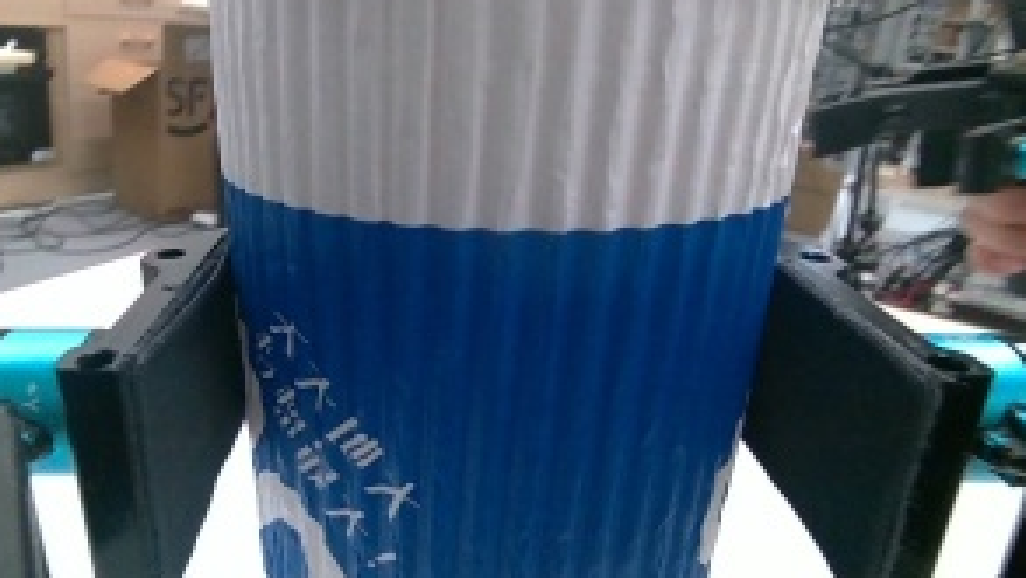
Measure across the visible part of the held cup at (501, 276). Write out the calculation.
Actual size ≈ 5.7 cm
Edges: (236, 276), (772, 276)
Apparent size = 772 - 236 = 536 px
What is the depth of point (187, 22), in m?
2.423
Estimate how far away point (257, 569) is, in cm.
24.9
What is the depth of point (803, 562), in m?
0.277
